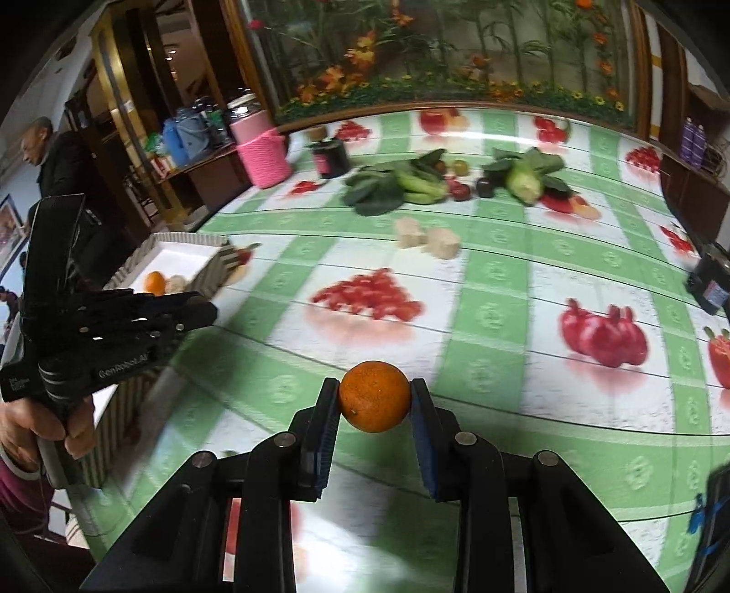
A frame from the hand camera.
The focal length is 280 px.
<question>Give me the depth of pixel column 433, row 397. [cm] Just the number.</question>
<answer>16.3</answer>
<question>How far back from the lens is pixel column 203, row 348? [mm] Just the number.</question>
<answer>228</answer>
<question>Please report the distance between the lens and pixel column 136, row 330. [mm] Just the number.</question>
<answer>122</answer>
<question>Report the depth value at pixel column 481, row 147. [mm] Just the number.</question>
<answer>388</answer>
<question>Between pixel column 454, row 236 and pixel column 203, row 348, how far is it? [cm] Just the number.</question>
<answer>25.2</answer>
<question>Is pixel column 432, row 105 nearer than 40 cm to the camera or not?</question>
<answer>no</answer>
